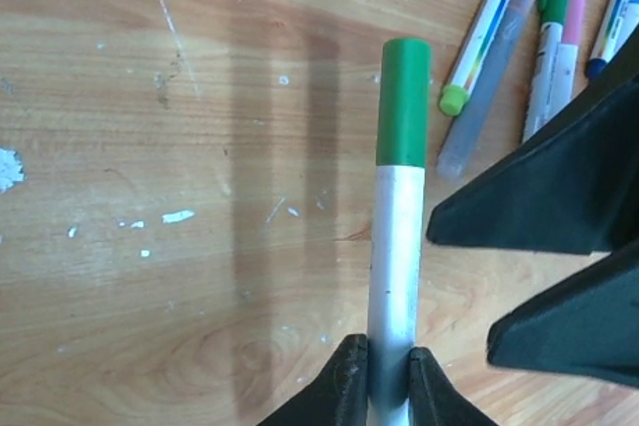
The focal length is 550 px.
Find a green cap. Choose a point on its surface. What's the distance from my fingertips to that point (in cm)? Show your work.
Where the fingertips would meet: pixel (388, 356), depth ≈ 14.9 cm
Green cap: pixel (400, 127), depth ≈ 13.1 cm
Ahead = object depth - fingertip depth = 13.1 - 14.9 = -1.8 cm
Right of the fingertips ≈ 0.3 cm
Down from the fingertips ≈ -5.7 cm
Distance = √(ahead² + right² + down²) = √((-1.8)² + 0.3² + (-5.7)²) = 6.0 cm
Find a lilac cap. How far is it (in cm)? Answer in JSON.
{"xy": [572, 29], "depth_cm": 26.4}
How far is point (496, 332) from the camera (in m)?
0.128
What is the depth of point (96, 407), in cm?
14.0
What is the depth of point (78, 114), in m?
0.129
